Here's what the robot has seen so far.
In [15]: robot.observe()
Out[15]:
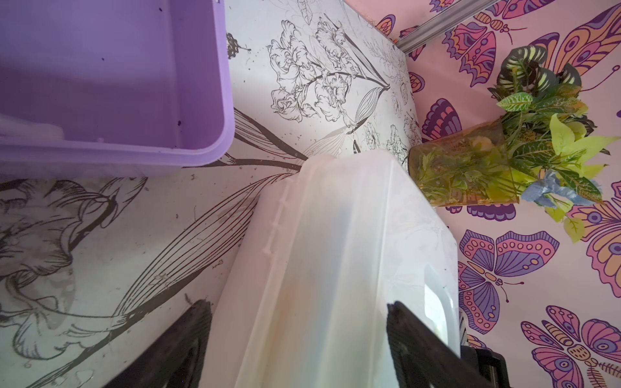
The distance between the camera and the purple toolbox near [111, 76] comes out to 14.6cm.
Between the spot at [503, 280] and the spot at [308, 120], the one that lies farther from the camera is the spot at [503, 280].
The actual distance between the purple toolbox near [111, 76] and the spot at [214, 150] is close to 10.5cm.
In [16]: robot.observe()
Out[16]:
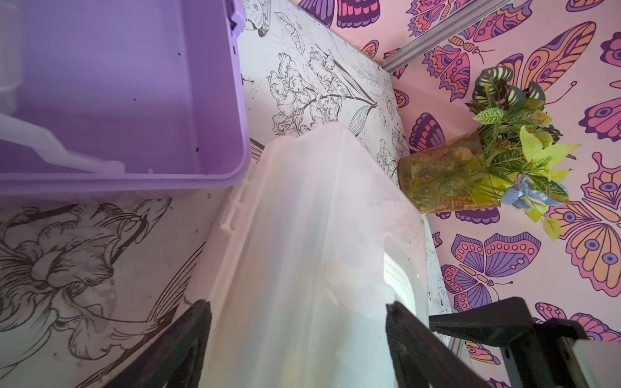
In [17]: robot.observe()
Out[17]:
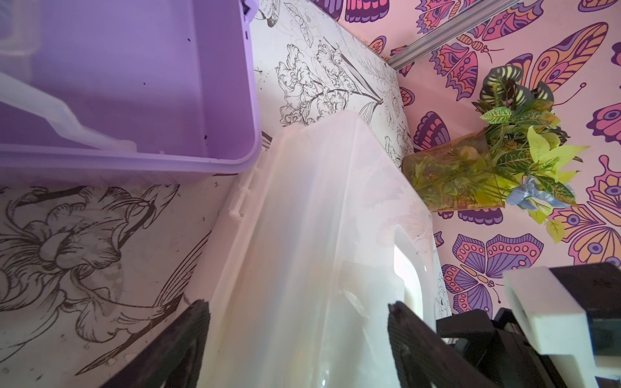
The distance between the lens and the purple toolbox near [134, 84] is 16.3cm.
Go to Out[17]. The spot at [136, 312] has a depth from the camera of 14.0cm.
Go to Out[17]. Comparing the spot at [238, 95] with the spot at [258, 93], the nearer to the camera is the spot at [238, 95].
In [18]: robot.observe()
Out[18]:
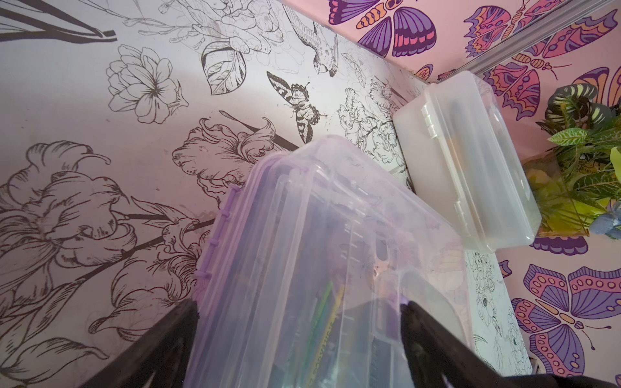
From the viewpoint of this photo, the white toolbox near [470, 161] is 33.1cm away.
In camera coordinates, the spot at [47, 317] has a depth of 11.9cm.
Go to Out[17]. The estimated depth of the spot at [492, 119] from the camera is 39.7cm.
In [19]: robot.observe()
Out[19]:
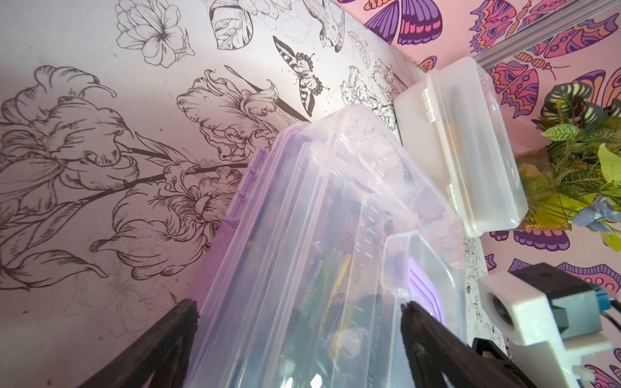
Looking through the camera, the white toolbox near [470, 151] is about 33.7cm away.
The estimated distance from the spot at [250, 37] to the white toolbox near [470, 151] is 34.9cm.
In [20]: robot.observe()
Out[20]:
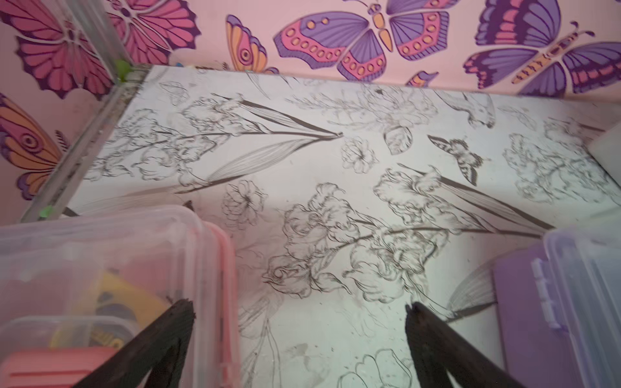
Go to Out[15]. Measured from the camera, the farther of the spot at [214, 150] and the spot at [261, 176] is the spot at [261, 176].
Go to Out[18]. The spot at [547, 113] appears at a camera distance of 44.6cm.
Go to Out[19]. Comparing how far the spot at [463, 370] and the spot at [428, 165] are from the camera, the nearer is the spot at [463, 370].
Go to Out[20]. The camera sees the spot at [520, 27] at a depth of 36.8cm.
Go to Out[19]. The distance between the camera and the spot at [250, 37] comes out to 24.0cm.
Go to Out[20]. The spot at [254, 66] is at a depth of 42.3cm.
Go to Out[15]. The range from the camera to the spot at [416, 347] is 7.6cm.
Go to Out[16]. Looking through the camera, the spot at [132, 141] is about 16.3cm away.
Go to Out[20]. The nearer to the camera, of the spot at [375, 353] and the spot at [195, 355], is the spot at [195, 355].
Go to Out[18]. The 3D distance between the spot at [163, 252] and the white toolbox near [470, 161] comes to 40.8cm.
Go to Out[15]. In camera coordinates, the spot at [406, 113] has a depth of 53.3cm.
